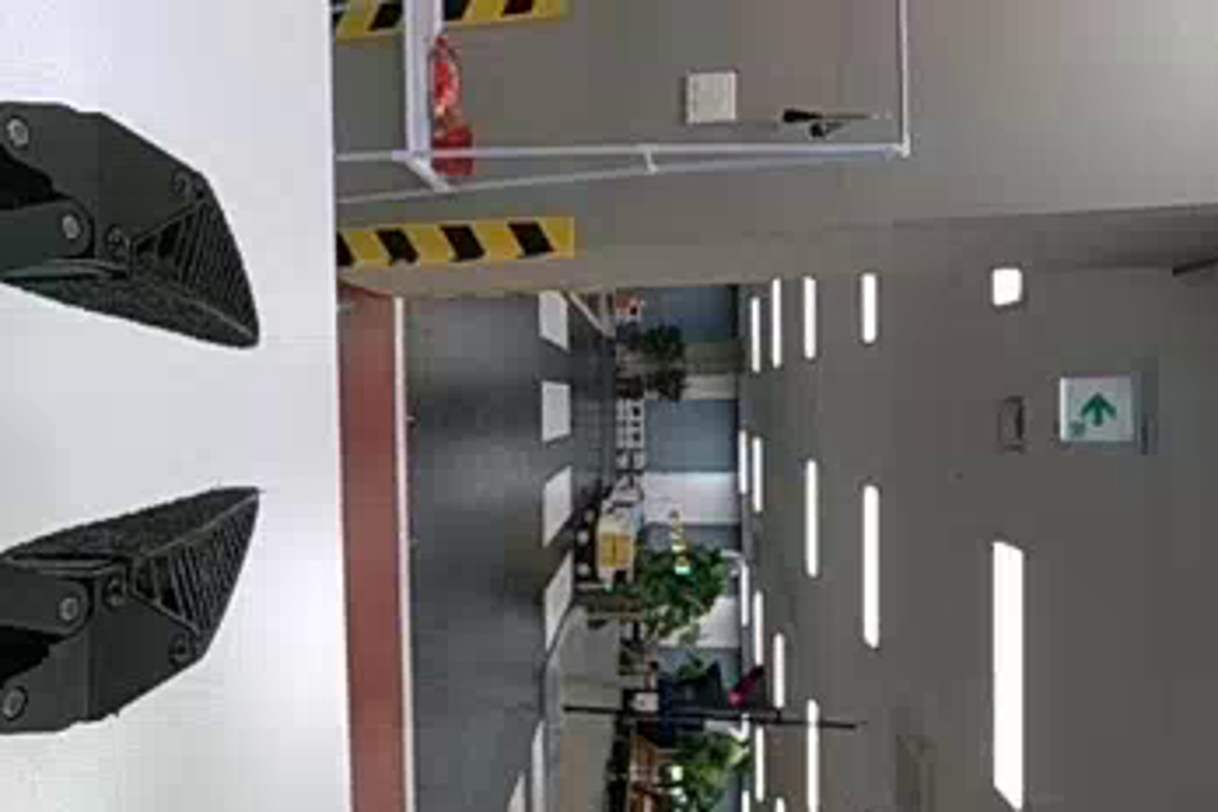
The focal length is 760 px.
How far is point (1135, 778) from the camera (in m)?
2.706
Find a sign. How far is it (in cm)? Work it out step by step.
Pixel: (1097, 397)
Edge pixels: (1099, 379), (1099, 442)
Size in pixels = 442 - 379 = 63 px
Physical size: about 21.8 cm
Distance = focal length * physical size / size in pixels = 760 * 21.8 / 63 = 263.0 cm
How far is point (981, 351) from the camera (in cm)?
394.3
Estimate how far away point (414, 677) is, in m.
3.219
